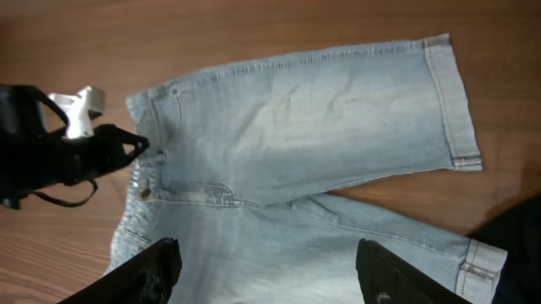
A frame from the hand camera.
**Poking the hem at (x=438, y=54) so it moves toward the image's vertical centre line: left or right side?
A: left
B: right**
B: right

**With x growing to the right, is centre_x minus the hem's x greater than zero?
A: no
B: yes**
A: no

